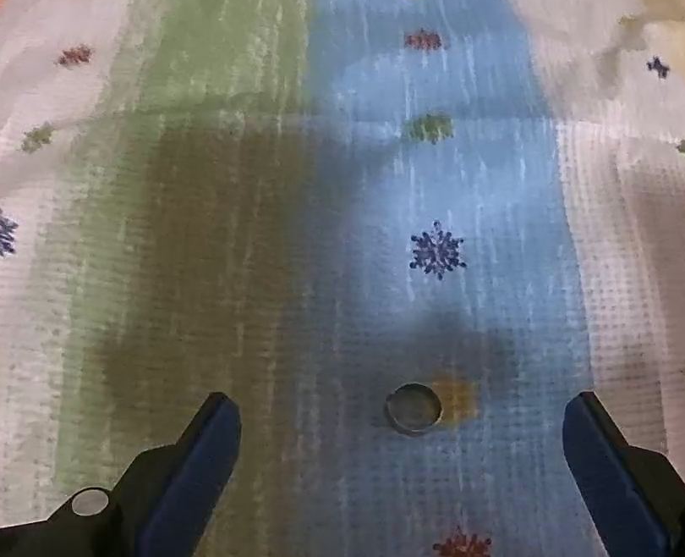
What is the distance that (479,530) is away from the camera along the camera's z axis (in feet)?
0.531

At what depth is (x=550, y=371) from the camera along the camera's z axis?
18.4 centimetres

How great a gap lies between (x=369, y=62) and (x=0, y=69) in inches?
8.34

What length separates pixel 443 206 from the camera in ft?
0.685

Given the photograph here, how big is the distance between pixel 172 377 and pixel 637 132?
0.241m

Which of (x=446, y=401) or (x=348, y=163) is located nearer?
(x=446, y=401)

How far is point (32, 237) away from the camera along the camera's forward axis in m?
0.191

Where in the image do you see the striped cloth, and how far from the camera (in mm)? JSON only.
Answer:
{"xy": [240, 185], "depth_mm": 209}

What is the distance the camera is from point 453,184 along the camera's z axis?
212 millimetres

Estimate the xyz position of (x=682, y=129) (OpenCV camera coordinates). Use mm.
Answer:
(181, -81, 228)

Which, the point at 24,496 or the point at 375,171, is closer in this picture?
the point at 24,496

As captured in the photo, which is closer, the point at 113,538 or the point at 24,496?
the point at 113,538

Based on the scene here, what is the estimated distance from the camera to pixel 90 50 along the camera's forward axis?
239mm

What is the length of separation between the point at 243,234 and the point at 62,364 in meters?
0.087

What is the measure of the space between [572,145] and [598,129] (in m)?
0.020

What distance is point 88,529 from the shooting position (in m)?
0.069

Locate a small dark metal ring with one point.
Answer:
(413, 407)

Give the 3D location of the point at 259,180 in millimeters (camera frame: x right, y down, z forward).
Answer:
(-35, -40, 210)

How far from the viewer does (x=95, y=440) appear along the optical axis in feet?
0.541
